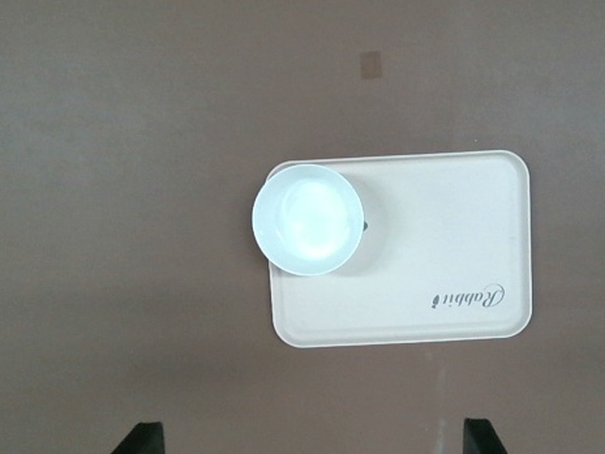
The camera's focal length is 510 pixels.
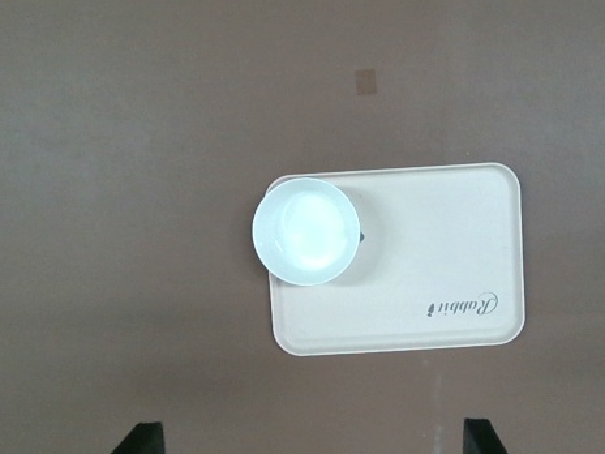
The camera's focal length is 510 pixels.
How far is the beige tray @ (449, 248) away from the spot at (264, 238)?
0.221 m
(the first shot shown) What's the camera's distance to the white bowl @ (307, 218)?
0.579 m
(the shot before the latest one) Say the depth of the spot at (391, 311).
0.593 m
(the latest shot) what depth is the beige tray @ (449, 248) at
0.598 m
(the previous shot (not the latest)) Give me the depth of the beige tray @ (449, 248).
0.581 m
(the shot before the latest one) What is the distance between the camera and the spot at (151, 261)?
0.620 m
